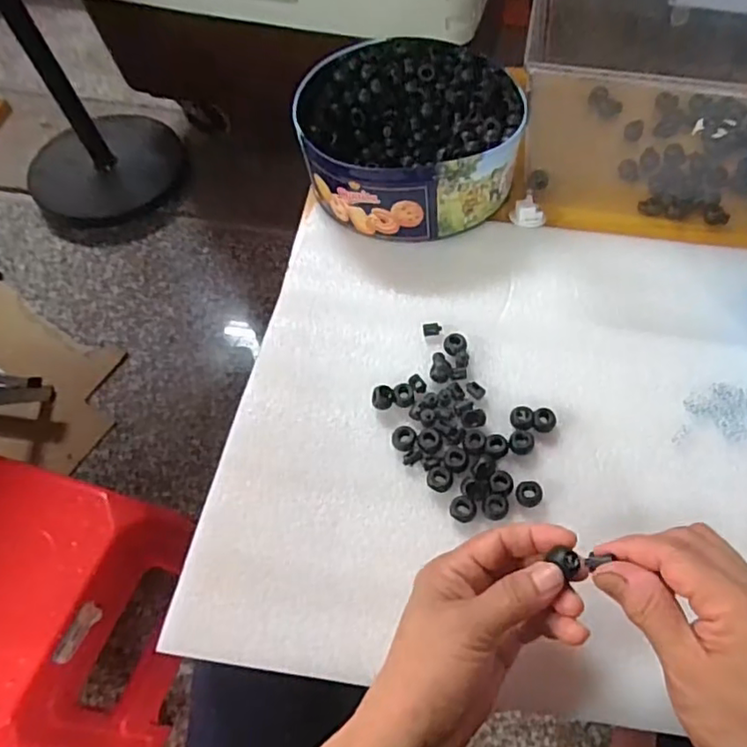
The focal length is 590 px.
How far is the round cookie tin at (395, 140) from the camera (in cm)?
53.3
